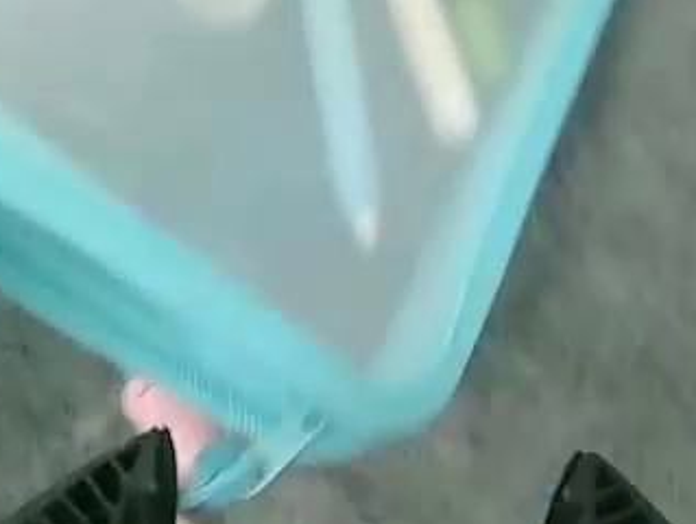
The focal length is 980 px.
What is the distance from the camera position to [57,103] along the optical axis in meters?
0.205

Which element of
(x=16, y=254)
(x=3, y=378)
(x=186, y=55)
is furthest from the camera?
(x=3, y=378)

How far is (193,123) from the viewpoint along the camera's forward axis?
0.233 meters

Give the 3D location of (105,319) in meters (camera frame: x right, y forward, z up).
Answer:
(-0.049, 0.198, -0.012)

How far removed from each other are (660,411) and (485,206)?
0.084 metres

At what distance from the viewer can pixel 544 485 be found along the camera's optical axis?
11.44 inches

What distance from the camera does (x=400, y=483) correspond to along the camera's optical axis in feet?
0.932

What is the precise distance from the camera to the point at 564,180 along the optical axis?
292 millimetres

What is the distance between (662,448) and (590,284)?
5.3 cm

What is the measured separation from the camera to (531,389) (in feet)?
0.952

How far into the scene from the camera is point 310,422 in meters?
0.206

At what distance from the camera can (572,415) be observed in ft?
0.959

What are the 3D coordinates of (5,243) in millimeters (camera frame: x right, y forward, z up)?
(-67, 187, 4)

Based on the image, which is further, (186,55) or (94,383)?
(94,383)

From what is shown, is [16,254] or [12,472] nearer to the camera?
[16,254]

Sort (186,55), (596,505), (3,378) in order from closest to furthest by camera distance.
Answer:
(596,505), (186,55), (3,378)

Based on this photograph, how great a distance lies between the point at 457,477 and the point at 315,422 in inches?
3.70

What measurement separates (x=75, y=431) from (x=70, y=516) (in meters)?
0.168

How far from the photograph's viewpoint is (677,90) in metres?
0.299

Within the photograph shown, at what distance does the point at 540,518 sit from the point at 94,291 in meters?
0.160

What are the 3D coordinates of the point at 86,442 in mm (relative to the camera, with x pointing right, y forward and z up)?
(-74, 271, -51)

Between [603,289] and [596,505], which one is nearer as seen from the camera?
[596,505]

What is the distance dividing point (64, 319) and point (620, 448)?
17.3 cm
